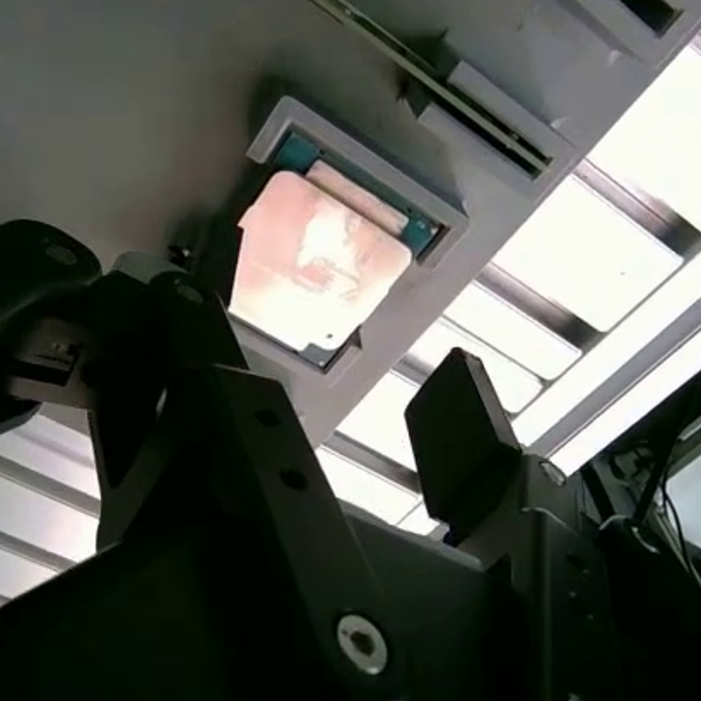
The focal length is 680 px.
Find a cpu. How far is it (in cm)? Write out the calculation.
Position in the image: (318, 257)
Edges: (241, 228), (369, 313)
Span in the image = √((369 − 241)² + (313 − 228)²) = 154 px
Actual span ≈ 4.1 cm
Distance from the camera = focal length × actual span / span in the image = 680 × 4.1 / 154 = 18.1 cm
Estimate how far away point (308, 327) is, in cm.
18.8
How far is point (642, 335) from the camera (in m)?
0.21
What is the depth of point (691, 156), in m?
0.18
